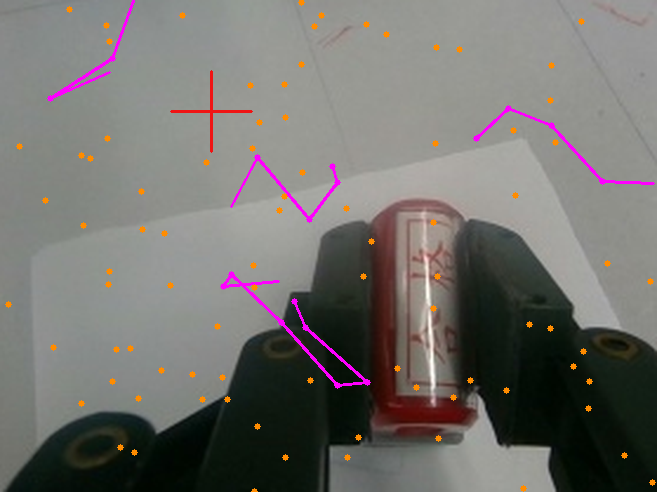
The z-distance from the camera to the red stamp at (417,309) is 7.5 centimeters.
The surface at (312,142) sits 15.7 centimeters from the camera.
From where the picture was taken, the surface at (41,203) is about 15.3 centimeters away.
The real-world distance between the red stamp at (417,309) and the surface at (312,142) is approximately 9.3 centimeters.
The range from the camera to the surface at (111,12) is 18.0 centimeters.
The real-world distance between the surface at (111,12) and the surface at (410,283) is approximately 15.9 centimeters.
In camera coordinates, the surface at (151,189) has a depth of 15.3 centimeters.
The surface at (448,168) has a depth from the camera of 15.1 centimeters.
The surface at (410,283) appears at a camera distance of 7.7 centimeters.
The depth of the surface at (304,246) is 14.3 centimeters.
